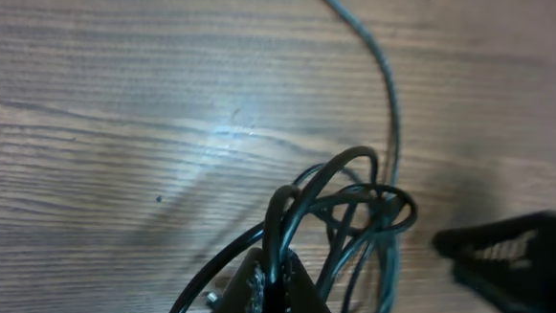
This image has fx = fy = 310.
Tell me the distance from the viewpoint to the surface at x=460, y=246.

23.5cm

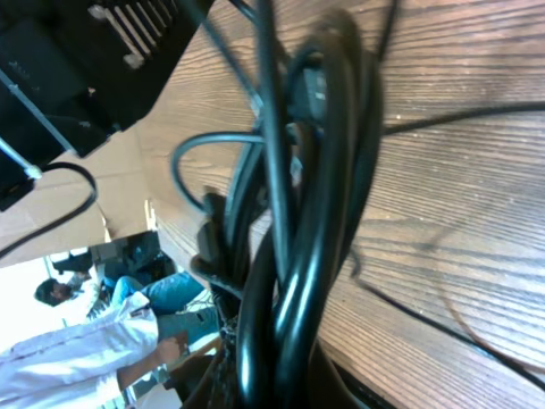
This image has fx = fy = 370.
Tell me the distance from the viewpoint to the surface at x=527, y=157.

21.2cm

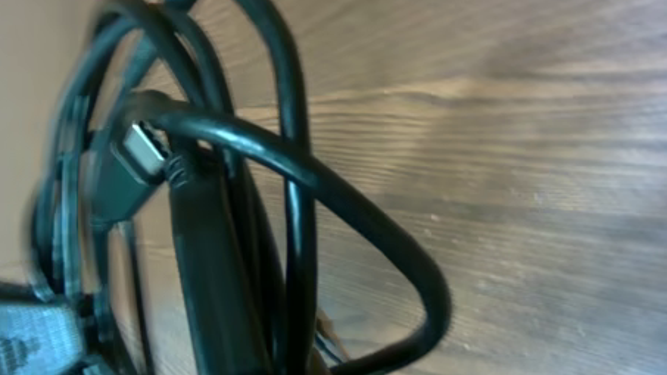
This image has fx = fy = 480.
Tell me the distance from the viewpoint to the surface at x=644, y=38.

22.2cm

